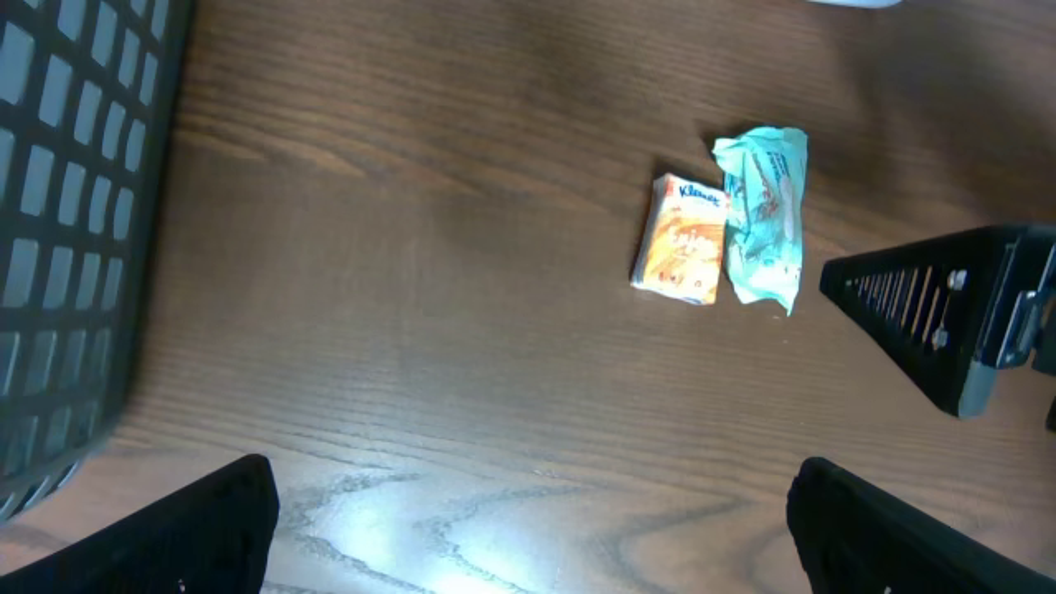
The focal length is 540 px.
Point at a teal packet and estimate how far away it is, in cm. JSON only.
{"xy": [761, 157], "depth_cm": 33.7}
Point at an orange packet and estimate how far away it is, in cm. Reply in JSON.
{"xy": [680, 256], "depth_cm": 33.3}
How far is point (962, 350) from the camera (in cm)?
17.7
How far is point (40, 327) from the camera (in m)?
0.221
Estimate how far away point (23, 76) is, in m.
0.192
